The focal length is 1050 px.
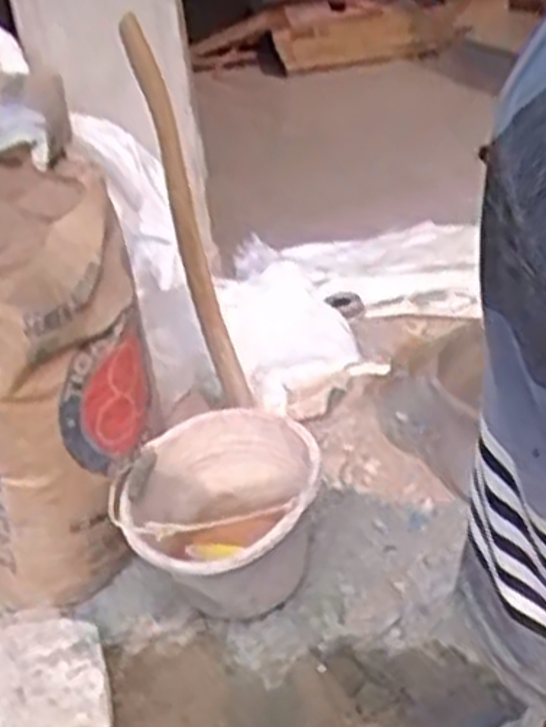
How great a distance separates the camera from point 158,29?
2124mm

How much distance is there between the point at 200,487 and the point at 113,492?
16.7 centimetres

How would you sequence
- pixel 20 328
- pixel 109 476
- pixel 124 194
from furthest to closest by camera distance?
pixel 124 194
pixel 109 476
pixel 20 328

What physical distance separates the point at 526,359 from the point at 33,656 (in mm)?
1134

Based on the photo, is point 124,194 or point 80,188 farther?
point 124,194

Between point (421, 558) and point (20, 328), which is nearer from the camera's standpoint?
point (20, 328)

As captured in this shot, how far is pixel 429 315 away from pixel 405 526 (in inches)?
23.50

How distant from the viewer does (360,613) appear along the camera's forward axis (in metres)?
1.421

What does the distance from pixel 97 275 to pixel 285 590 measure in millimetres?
504

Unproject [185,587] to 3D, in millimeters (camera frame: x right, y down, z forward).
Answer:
(-122, 312, 1433)

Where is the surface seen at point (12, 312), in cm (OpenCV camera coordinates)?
(-29.7, -5.7, 120.1)

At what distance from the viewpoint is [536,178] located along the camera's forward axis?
0.815 ft

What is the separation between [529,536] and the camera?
1.076 feet

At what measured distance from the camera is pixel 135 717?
4.317 ft

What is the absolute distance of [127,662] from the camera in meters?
1.394

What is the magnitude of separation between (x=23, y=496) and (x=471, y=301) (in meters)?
1.061

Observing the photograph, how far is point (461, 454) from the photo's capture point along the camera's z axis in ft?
5.374

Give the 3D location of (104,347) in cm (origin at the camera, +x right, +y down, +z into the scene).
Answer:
(-21.3, -1.9, 133.1)

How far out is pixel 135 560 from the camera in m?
1.503

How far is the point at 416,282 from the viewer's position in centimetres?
221.4

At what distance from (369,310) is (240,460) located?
2.161 feet

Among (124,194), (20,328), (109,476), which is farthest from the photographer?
(124,194)

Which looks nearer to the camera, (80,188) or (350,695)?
(350,695)
